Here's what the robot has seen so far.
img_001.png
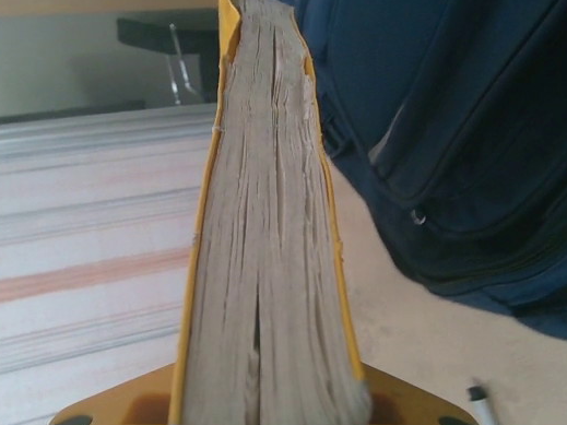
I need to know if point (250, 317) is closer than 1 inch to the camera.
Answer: no
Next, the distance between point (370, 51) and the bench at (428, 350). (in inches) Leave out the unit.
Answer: 9.2
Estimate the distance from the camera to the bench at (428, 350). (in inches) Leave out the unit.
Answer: 13.6
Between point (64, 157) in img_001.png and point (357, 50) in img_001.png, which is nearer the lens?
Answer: point (357, 50) in img_001.png
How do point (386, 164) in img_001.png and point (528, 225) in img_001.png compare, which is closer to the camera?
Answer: point (528, 225) in img_001.png
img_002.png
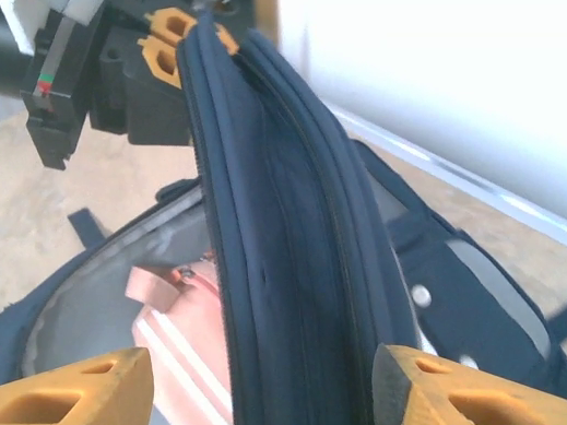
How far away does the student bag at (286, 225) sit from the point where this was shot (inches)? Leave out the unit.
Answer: 5.4
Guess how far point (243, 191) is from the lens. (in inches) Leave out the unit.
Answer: 4.7
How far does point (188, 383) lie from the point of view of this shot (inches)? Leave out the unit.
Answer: 11.8
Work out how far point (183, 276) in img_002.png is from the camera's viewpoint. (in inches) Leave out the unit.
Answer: 12.7
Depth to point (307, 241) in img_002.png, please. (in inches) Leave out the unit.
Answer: 5.4
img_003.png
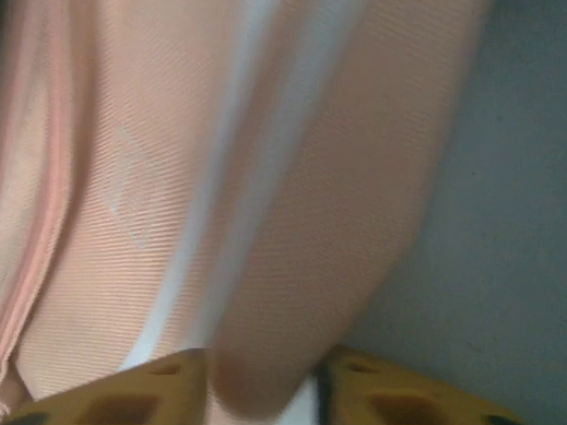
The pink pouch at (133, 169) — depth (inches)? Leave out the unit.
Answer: 4.0
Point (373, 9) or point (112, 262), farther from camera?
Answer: point (112, 262)
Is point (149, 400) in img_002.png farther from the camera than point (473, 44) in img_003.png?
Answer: yes
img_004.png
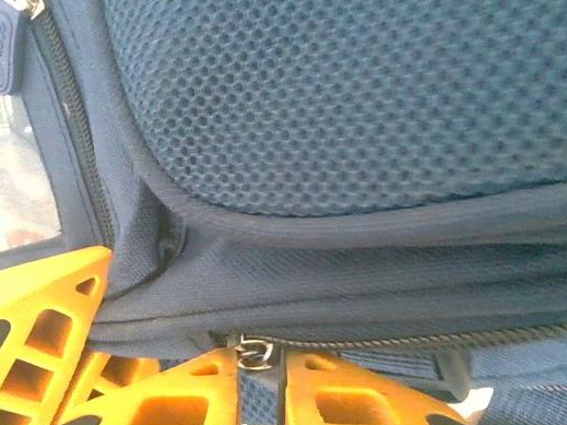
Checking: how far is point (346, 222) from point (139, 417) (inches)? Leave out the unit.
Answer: 1.8
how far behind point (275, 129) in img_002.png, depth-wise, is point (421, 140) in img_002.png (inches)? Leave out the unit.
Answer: 20.2
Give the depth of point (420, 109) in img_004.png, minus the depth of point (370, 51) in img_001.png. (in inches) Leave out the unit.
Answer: -7.2
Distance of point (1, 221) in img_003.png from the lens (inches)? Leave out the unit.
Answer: 4.9
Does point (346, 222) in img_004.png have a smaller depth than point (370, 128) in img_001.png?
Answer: yes
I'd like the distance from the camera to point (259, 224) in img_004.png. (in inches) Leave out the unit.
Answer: 3.1
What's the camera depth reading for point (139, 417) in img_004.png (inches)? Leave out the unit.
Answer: 2.6
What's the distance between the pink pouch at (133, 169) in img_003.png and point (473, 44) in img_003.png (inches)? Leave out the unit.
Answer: 3.0
